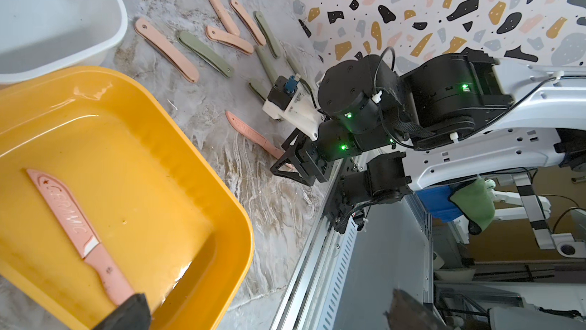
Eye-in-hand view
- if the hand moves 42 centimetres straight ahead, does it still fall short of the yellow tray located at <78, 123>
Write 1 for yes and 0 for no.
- 0
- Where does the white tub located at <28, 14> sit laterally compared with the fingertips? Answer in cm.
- Left by 24.0 centimetres
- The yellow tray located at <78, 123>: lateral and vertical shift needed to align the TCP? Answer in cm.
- Left by 19.3 centimetres, then up by 1.5 centimetres
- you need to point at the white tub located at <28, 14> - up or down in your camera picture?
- Up
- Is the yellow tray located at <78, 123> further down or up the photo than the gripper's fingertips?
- Up
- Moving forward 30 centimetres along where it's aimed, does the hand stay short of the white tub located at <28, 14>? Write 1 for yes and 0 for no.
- 0
